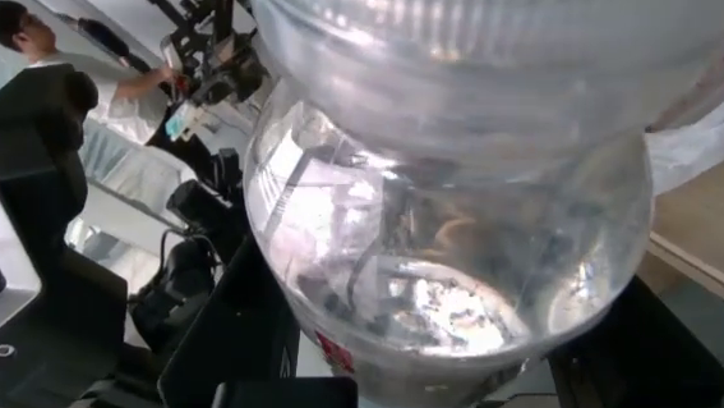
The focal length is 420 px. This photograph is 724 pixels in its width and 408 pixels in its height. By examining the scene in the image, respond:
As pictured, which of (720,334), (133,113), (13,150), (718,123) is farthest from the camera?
(133,113)

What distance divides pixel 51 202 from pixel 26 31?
211.5 cm

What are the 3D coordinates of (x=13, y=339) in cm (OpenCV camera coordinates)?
(-17.5, 6.8, 21.3)

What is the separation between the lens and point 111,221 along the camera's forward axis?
2.52 meters

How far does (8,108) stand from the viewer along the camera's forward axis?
0.18 m

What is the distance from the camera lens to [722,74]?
0.59 m

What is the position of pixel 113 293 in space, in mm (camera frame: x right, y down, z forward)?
(-148, 53, 251)

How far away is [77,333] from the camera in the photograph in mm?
231

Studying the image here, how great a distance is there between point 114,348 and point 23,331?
0.152 feet

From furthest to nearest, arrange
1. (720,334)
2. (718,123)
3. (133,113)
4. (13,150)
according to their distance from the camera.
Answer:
(133,113), (720,334), (718,123), (13,150)

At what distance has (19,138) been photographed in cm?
17.8

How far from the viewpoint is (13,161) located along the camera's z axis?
17.9cm

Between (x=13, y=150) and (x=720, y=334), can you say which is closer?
(x=13, y=150)

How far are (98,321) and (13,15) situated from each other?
7.014 feet

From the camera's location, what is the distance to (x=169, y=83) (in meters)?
2.13

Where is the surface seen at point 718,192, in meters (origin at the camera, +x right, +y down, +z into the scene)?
(0.495, -0.016, 0.558)

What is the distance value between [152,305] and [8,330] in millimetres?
429

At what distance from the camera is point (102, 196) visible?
8.058 feet

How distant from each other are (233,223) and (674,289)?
3.873 feet

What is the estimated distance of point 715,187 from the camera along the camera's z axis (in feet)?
1.85

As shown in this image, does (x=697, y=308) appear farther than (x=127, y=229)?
No

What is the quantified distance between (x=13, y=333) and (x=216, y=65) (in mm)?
1485
